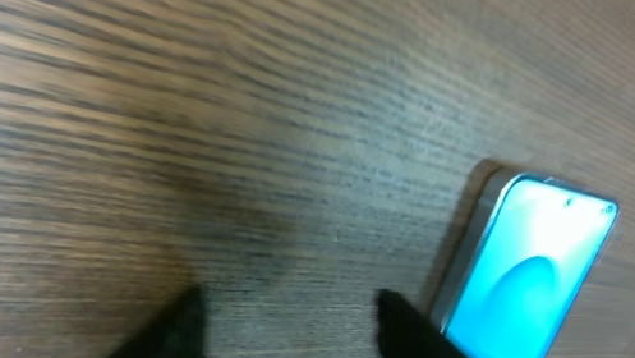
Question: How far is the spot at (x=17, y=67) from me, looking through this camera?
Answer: 0.065 meters

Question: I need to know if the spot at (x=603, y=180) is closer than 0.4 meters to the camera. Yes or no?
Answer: yes

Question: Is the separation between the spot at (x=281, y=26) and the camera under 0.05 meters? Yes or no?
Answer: no

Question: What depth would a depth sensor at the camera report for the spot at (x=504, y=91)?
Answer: 0.122 meters

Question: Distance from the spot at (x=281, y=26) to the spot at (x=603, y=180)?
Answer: 0.150 meters

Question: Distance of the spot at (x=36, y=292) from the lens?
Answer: 0.078 meters

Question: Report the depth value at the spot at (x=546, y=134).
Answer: 0.139 meters

